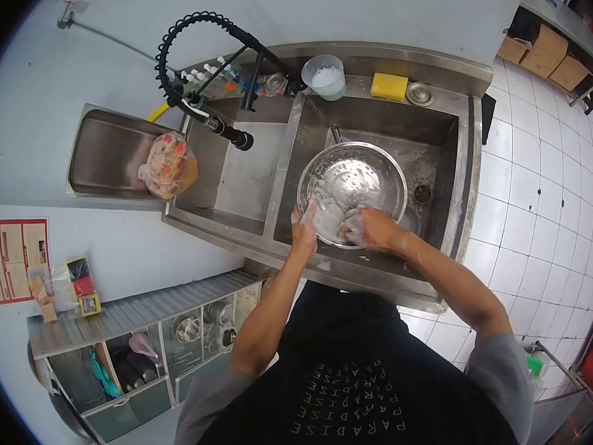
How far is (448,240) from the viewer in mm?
523

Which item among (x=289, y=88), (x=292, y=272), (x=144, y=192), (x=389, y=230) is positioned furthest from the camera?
(x=144, y=192)

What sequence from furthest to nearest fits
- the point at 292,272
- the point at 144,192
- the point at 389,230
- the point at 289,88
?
the point at 144,192 → the point at 289,88 → the point at 292,272 → the point at 389,230

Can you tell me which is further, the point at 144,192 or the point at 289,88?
the point at 144,192

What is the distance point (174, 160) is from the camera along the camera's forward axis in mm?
850

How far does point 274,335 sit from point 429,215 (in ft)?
2.39

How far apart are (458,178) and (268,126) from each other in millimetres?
902

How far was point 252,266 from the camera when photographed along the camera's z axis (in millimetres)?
2018

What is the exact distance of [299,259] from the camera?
1.556 feet

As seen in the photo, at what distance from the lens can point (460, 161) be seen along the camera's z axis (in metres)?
0.51

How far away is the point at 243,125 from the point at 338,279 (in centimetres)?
96.6

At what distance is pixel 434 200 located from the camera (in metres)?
0.77

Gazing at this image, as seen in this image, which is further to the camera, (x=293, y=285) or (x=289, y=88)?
(x=289, y=88)

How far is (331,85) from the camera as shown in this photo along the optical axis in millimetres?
595

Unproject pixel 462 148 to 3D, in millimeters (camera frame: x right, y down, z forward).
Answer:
(475, -213, 499)

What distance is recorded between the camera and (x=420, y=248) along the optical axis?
1.261 ft

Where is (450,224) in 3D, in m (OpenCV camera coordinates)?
(0.423, 0.006, 0.522)

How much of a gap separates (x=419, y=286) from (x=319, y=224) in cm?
34.2

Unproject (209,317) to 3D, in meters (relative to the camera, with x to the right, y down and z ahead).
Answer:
(-0.593, 0.636, 1.360)

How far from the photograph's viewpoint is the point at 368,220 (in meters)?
0.45

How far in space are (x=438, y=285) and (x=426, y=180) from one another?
60.9 cm

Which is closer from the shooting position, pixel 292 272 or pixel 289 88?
pixel 292 272

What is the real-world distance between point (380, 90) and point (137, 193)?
1099 mm
